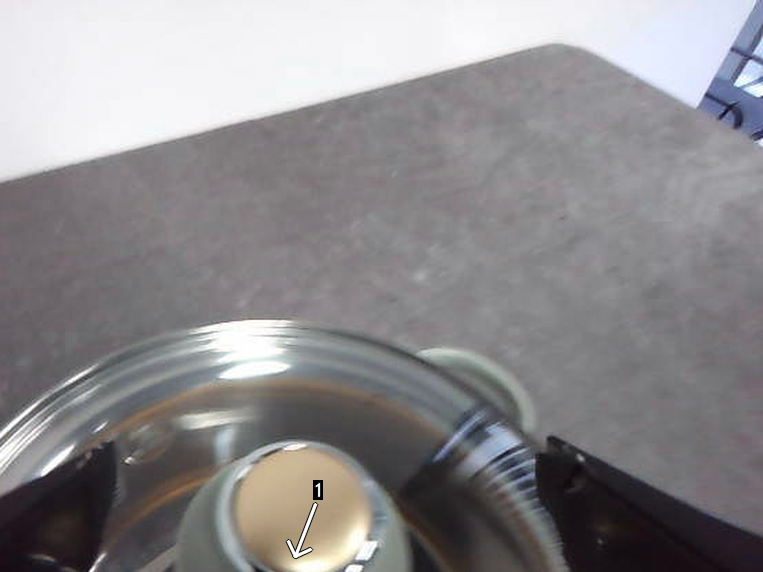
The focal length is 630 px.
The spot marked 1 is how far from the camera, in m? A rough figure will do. ~0.17 metres
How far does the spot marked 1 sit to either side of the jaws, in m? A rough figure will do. 0.01 metres to the left
